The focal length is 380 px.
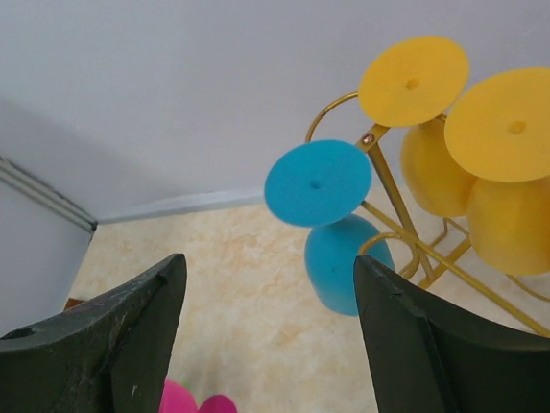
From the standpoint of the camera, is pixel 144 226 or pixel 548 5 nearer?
pixel 548 5

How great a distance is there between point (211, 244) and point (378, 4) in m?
0.499

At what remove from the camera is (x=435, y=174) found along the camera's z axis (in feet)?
1.015

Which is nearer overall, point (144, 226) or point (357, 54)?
point (357, 54)

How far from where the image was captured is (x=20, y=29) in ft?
1.706

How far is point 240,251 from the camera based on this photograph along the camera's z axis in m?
0.696

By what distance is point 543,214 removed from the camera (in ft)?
0.849

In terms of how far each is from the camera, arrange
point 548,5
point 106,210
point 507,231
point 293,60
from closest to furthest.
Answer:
point 507,231
point 548,5
point 293,60
point 106,210

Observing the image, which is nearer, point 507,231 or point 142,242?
point 507,231

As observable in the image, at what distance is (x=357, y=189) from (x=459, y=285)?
34.5 centimetres

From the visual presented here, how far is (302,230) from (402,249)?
6.87 inches

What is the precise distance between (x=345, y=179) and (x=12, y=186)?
854 millimetres

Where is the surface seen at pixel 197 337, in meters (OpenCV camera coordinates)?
(-0.132, 0.223, 0.637)

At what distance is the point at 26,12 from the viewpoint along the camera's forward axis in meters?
0.497

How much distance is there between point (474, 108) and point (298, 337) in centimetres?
43.0

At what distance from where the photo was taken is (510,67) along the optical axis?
0.456 m

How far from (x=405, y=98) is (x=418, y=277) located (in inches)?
13.59

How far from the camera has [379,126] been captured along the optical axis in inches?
10.26

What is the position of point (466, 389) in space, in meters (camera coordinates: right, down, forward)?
(0.032, 0.031, 0.062)

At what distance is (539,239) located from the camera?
0.271 meters

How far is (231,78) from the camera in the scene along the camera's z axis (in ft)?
1.774

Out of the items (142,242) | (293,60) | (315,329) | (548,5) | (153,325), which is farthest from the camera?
(142,242)

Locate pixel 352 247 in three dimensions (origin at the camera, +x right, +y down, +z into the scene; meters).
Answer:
(0.062, 0.033, 0.299)
